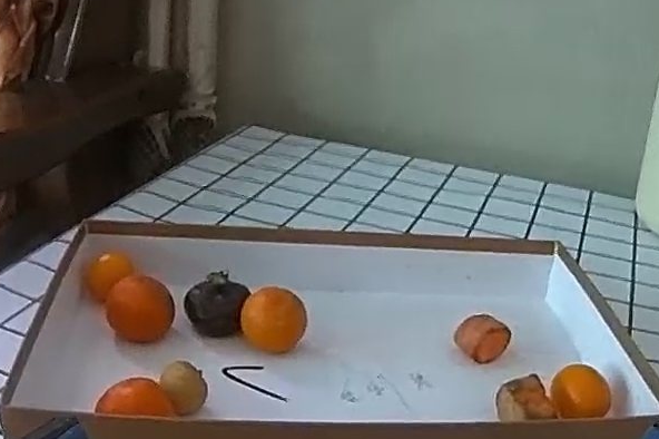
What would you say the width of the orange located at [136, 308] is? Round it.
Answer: roughly 0.04 metres
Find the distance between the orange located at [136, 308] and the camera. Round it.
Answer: roughly 0.48 metres
